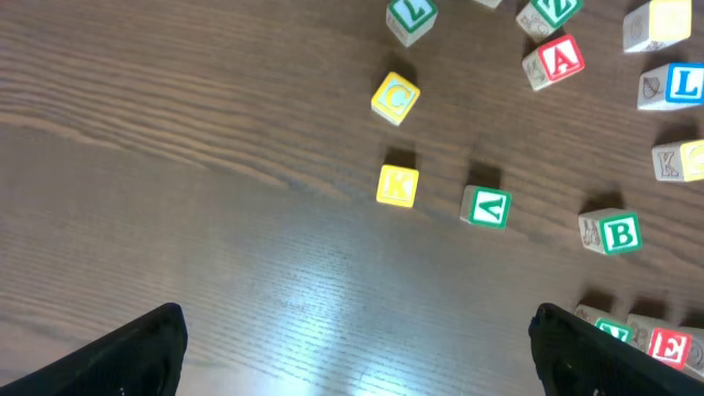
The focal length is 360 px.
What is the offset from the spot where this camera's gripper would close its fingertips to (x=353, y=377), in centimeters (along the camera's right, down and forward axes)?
(0.0, 13.5, 23.9)

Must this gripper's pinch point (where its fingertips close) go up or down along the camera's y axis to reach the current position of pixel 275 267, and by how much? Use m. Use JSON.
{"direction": "down", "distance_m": 0.030}

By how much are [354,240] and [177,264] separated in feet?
0.555

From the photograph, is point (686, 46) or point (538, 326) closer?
point (538, 326)

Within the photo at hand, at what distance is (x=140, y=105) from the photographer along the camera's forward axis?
0.328 metres

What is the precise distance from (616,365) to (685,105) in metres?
0.320

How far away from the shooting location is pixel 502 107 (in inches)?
12.21

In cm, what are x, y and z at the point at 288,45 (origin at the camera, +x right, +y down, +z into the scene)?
(-5.9, -13.6, 31.7)

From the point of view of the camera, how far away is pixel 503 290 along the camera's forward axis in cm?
32.1

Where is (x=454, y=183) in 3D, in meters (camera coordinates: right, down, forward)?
(0.089, -0.014, 0.317)

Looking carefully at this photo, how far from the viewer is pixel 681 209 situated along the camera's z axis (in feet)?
1.008

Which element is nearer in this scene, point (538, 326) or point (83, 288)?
point (538, 326)

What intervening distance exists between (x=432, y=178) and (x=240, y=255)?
0.190 m

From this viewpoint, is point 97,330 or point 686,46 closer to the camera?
point 686,46

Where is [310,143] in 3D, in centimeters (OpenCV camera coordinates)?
(-3.9, -4.9, 32.1)

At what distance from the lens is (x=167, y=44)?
1.060 feet

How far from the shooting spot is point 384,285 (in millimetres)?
326

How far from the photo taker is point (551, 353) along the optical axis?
8.2 centimetres

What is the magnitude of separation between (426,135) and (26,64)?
1.236ft

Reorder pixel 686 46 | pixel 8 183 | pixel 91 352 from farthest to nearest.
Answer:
pixel 8 183, pixel 686 46, pixel 91 352

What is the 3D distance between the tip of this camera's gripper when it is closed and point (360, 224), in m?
0.229

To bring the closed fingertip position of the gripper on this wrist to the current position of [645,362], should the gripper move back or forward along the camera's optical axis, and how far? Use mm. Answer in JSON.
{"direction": "back", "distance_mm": 34}

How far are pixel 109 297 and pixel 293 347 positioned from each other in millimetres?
184

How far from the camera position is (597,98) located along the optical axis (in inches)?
12.02

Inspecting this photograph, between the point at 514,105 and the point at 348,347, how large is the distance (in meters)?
0.264

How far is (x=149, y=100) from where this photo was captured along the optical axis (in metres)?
0.327

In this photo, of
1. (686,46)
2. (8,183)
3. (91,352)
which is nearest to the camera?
(91,352)
